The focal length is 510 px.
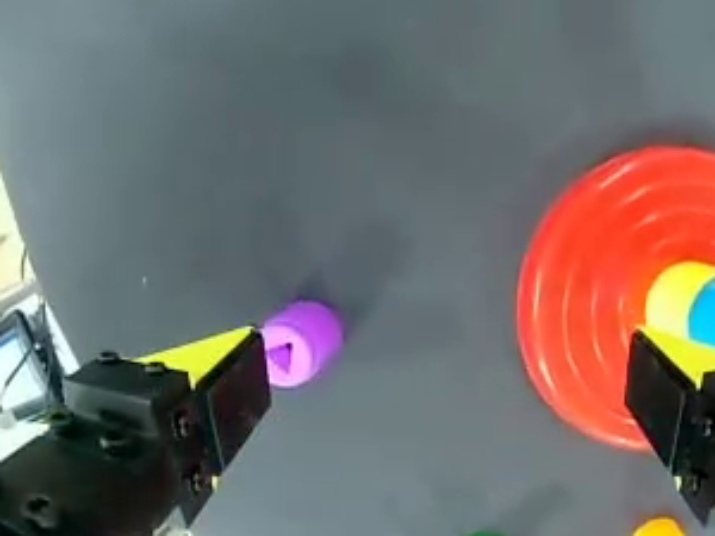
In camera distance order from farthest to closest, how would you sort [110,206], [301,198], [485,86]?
[110,206] > [301,198] > [485,86]

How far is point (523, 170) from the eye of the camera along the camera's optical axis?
0.815 feet

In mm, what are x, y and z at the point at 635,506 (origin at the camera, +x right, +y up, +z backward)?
(156, -157, -251)

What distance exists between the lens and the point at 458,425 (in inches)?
10.49

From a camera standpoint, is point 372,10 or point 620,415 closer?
point 620,415

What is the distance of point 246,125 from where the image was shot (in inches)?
10.81

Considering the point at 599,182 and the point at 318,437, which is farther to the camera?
the point at 318,437

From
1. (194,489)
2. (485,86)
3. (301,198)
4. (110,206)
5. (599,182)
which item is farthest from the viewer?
(110,206)

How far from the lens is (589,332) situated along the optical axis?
227 millimetres

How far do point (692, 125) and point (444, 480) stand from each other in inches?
9.74

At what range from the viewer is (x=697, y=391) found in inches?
2.65

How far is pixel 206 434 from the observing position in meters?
0.09

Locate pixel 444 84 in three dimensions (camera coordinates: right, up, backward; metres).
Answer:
(0.045, 0.097, -0.252)

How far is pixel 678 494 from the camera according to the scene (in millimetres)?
246

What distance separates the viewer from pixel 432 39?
25.1cm

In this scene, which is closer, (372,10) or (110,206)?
(372,10)

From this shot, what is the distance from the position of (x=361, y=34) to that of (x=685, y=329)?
22.5cm

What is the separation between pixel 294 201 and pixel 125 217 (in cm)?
11.6

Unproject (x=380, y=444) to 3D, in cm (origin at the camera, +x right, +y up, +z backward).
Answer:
(0.9, -10.1, -27.6)

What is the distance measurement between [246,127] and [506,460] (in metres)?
0.24

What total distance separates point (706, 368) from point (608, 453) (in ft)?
0.71

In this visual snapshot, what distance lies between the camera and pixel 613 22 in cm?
23.1

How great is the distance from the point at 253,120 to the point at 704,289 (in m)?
0.24
